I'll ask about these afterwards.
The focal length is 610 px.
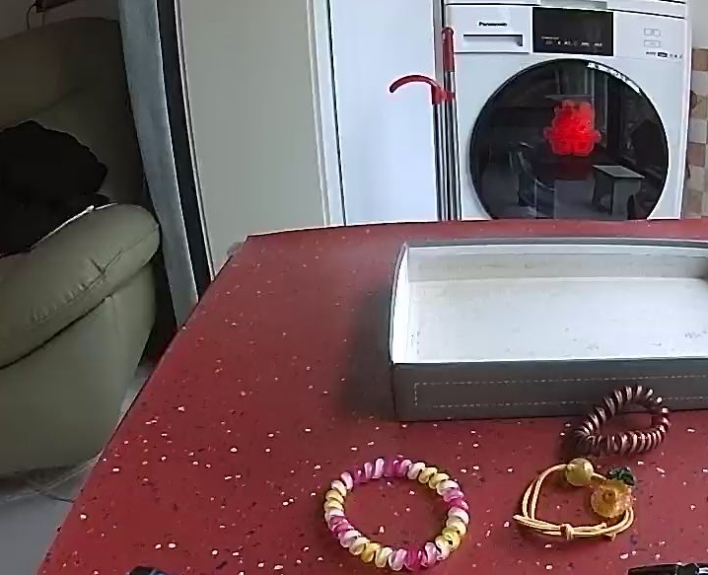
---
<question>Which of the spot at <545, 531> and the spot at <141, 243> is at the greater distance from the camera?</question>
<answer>The spot at <141, 243></answer>
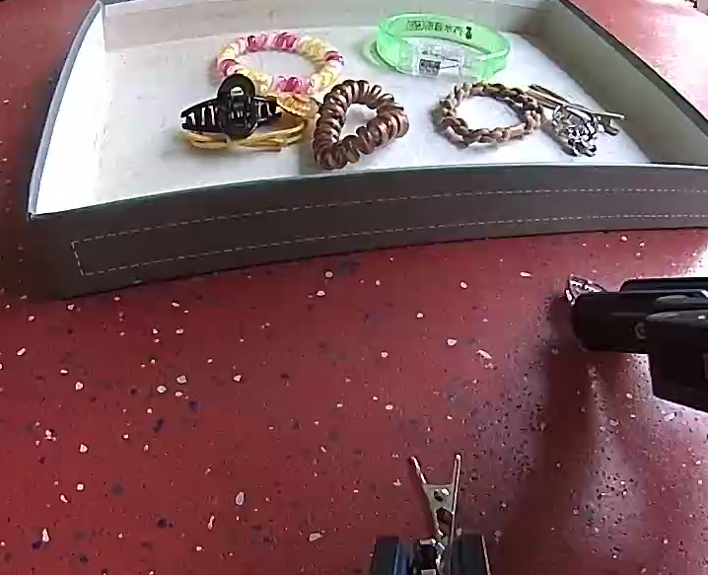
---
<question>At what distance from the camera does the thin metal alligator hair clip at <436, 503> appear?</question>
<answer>15.0 centimeters</answer>
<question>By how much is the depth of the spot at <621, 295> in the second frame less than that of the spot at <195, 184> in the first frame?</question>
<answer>102.1 centimeters</answer>
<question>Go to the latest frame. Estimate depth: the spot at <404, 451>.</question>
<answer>16.1 centimeters</answer>
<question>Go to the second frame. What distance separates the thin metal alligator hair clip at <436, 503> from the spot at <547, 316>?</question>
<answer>8.2 centimeters</answer>
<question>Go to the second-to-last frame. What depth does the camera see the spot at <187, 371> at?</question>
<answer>41.4 centimeters</answer>
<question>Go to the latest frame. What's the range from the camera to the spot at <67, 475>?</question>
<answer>14.9 centimeters</answer>
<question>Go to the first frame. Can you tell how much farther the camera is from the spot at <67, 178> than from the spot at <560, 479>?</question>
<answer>98.7 centimeters</answer>
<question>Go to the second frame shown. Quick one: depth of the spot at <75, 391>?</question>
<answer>16.7 centimeters</answer>
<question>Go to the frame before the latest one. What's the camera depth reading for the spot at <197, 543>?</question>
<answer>25.8 centimeters</answer>
